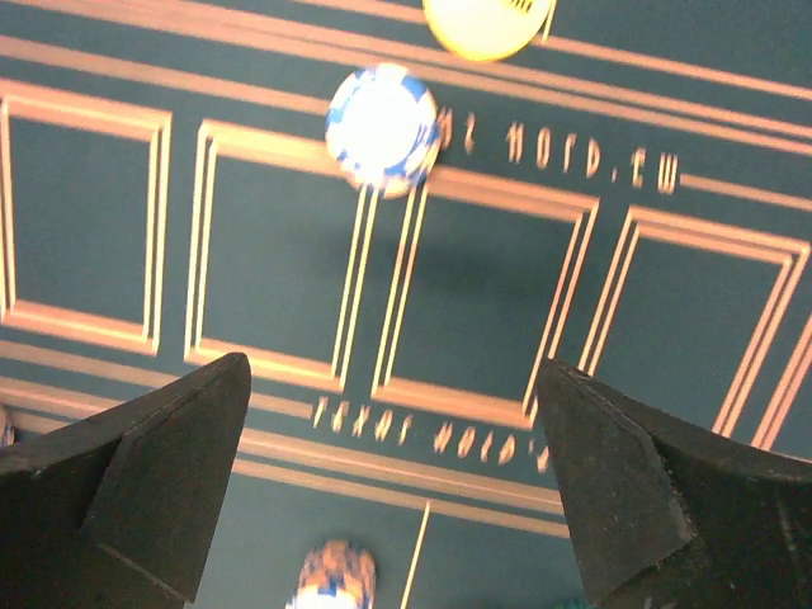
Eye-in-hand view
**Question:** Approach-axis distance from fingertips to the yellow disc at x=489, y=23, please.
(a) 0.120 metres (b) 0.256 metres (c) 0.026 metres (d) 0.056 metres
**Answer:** (a)

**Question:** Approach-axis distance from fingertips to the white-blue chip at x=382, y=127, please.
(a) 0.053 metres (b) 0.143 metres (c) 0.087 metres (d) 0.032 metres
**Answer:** (c)

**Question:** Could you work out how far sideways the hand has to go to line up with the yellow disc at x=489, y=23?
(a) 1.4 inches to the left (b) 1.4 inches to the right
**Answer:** (b)

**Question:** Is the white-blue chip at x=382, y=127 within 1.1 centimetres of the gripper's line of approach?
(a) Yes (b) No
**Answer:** (b)

